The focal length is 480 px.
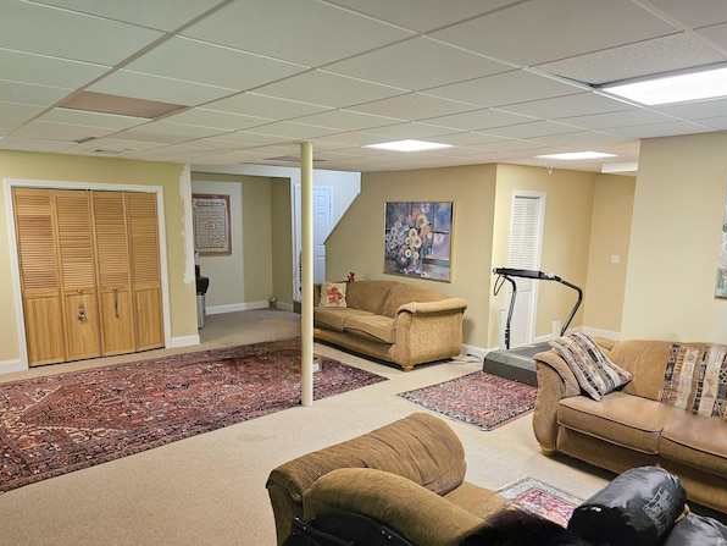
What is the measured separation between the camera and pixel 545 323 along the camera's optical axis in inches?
254

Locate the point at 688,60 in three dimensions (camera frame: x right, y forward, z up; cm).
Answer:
(125, 184, 82)

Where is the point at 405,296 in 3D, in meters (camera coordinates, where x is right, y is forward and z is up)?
(0.54, 6.09, -0.30)

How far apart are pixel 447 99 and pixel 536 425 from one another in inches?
93.6

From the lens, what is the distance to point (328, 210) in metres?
8.36

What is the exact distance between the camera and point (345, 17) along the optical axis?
4.83 feet

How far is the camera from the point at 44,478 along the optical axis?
3.04 meters

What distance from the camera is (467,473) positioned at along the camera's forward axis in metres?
3.18

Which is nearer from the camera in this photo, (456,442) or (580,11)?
(580,11)

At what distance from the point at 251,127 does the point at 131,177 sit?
2.91 meters

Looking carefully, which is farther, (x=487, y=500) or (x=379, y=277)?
(x=379, y=277)

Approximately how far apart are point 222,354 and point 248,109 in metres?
3.65

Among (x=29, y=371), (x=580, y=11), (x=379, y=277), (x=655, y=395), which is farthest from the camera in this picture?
(x=379, y=277)

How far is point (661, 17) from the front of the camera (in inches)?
56.9

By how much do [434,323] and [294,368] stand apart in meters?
1.65

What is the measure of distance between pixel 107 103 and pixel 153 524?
2383 millimetres

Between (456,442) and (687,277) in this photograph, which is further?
(687,277)

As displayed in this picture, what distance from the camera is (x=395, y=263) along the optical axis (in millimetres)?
6682

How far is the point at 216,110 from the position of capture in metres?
2.82

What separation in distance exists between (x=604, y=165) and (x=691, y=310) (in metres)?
2.54

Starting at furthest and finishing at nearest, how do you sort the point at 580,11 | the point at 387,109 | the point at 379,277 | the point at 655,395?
the point at 379,277 → the point at 655,395 → the point at 387,109 → the point at 580,11

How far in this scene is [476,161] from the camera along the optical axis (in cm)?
539

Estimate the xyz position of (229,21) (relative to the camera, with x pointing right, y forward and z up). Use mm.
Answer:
(-423, 1510, 796)
